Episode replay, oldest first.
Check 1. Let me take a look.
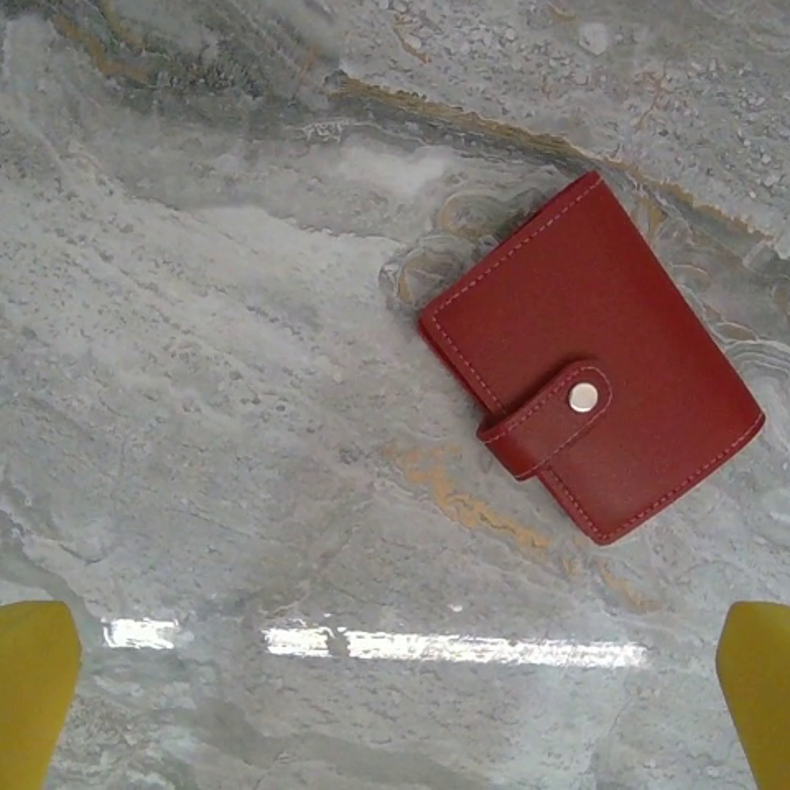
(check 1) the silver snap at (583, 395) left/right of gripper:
right
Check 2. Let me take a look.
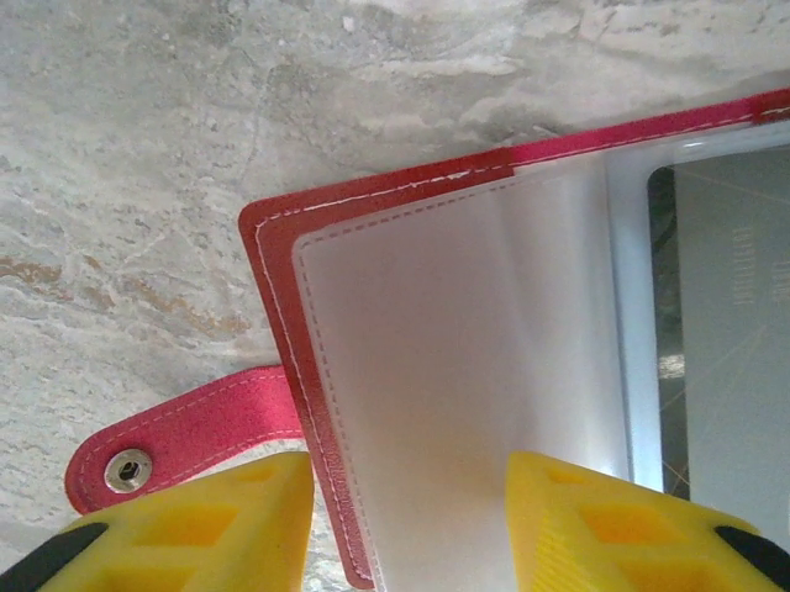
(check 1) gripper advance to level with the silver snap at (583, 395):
11.6 cm
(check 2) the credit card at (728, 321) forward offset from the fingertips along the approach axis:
1.1 cm
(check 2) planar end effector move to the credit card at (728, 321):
6.0 cm to the right and 2.9 cm up
